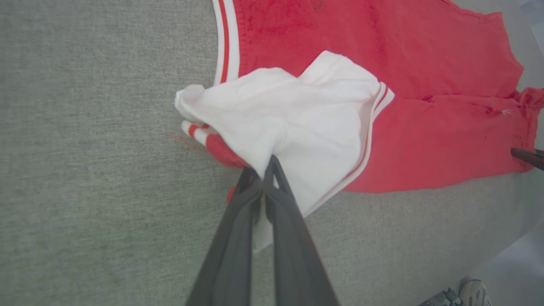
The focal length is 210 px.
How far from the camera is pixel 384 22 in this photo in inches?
7.92

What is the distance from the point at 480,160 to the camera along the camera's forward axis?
0.715 ft

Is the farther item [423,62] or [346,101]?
[423,62]

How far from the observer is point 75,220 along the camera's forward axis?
0.361 ft

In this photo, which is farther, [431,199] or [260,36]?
[431,199]

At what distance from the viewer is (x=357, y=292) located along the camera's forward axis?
6.45 inches

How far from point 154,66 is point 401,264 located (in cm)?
25.4

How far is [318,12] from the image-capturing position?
0.589 feet

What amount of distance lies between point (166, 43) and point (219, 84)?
0.148 feet

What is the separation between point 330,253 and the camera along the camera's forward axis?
0.520ft

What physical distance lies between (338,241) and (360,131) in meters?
0.087

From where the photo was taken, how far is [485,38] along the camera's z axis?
269 millimetres

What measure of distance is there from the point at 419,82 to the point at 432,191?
109 millimetres

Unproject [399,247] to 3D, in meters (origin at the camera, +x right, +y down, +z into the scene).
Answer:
(0.114, 0.091, 0.182)

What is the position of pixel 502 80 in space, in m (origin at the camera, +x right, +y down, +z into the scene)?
(0.308, -0.086, 0.260)

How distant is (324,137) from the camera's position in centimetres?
13.2

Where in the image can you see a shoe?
(471, 293)
